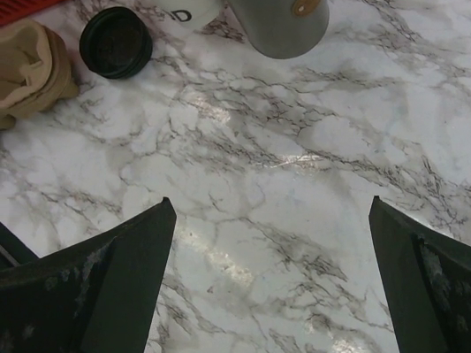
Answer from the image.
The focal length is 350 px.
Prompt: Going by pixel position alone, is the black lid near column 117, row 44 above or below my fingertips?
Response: Above.

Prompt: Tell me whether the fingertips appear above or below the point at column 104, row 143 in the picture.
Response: Below.

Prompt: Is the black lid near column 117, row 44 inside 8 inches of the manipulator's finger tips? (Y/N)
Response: N.

